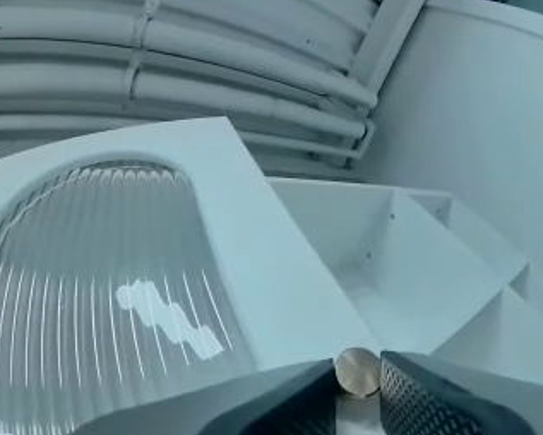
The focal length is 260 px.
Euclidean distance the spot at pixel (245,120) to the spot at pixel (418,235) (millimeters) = 787
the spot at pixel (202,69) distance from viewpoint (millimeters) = 1047
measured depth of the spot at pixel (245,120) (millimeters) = 1013
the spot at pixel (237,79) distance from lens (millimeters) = 1203
